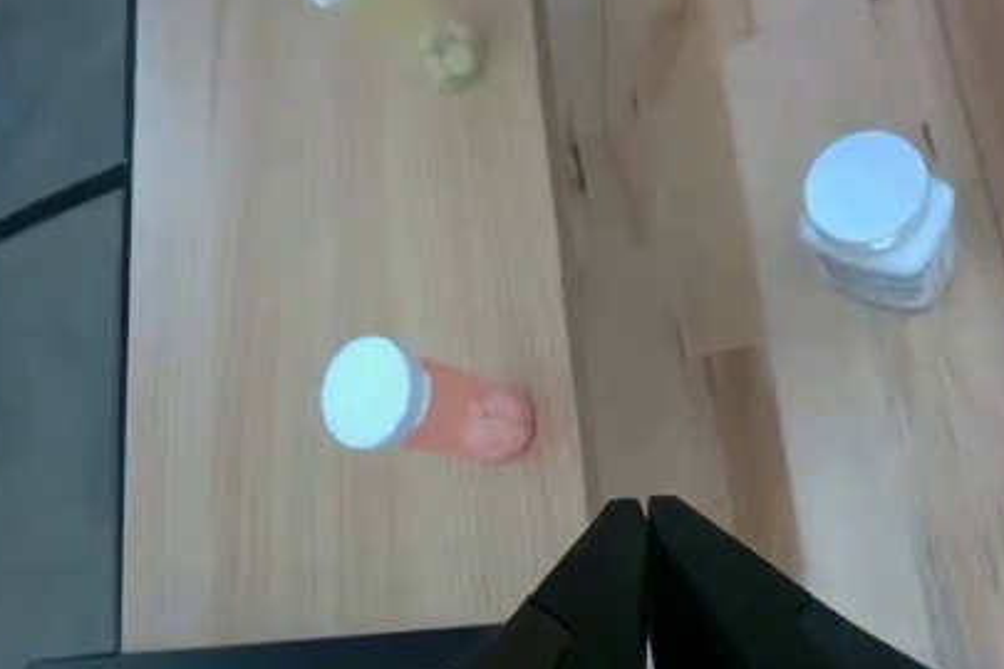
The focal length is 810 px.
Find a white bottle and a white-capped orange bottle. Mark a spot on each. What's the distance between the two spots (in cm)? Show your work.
White bottle: at (881, 204), depth ≈ 26.2 cm
White-capped orange bottle: at (400, 400), depth ≈ 18.0 cm
Gap across the image ≈ 15.4 cm
Depth gap = 26.2 − 18.0 = 8.2 cm
Straight-line distance = √(gap across the image² + depth gap²) = √(15.4² + 8.2²) = 17.4 cm
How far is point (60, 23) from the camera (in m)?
2.067
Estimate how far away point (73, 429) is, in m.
1.804
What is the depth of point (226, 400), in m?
0.291
